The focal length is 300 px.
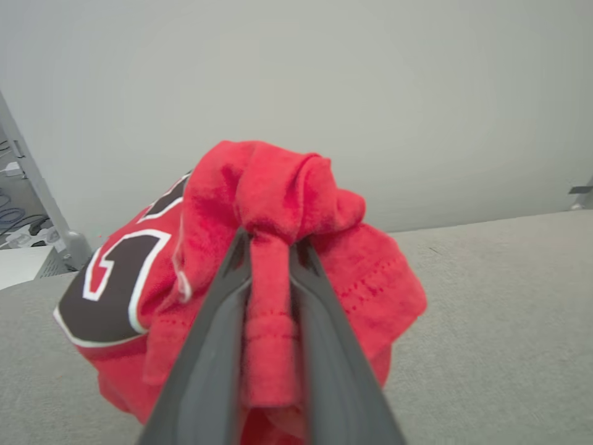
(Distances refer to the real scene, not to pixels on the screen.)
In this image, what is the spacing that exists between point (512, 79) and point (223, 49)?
1.609ft

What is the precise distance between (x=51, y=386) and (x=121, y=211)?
39.4cm

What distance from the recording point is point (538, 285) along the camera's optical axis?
0.394 m

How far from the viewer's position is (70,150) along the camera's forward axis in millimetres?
478

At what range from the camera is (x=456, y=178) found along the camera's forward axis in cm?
66.9

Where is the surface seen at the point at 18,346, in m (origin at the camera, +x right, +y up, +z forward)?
(-0.293, -0.133, 0.279)

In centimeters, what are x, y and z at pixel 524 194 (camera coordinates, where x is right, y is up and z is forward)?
(51.6, 6.3, 73.6)

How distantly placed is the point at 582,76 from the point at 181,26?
2.262 feet

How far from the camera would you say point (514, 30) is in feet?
1.602

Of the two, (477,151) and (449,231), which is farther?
(477,151)

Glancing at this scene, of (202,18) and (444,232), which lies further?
(444,232)

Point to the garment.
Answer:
(296, 198)

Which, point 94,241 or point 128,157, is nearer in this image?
point 128,157

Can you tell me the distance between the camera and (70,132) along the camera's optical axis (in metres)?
0.459

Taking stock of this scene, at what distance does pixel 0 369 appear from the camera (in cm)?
25.8

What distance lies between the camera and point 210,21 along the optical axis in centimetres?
40.0

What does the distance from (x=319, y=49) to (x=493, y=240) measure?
0.384 meters

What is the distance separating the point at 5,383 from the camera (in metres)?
0.248
